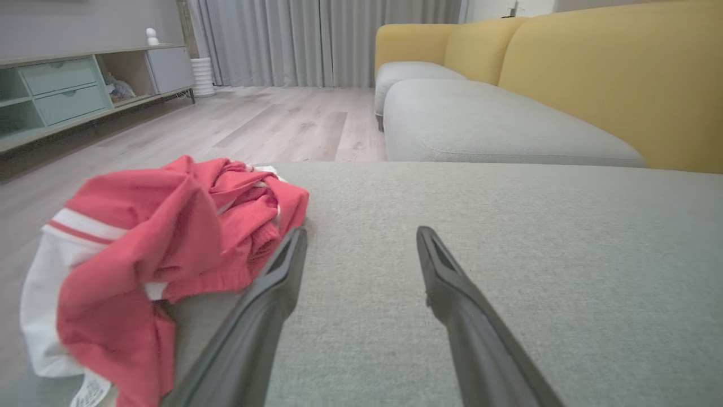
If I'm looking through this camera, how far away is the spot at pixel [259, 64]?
3.35 m.
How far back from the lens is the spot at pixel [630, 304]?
0.20 m.
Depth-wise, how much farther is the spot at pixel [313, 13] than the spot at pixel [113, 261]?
2.96 m.
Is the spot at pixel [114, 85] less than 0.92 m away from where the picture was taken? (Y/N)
N.
